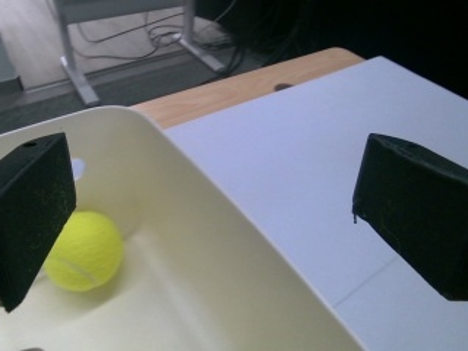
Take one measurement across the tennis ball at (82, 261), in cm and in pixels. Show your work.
True size: about 6.5 cm
Opposite edges: (68, 289), (106, 218)
Size in pixels = sqrt((106 - 68)^2 + (289 - 218)^2) = 81 px
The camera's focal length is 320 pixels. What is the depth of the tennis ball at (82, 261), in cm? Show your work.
Depth = focal length * true size / size in pixels = 320 * 6.5 / 81 = 25.7 cm
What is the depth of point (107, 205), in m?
0.296
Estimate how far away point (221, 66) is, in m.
1.902
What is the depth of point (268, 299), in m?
0.186
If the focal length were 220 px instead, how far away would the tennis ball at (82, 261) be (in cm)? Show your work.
Depth = focal length * true size / size in pixels = 220 * 6.5 / 81 = 17.7 cm
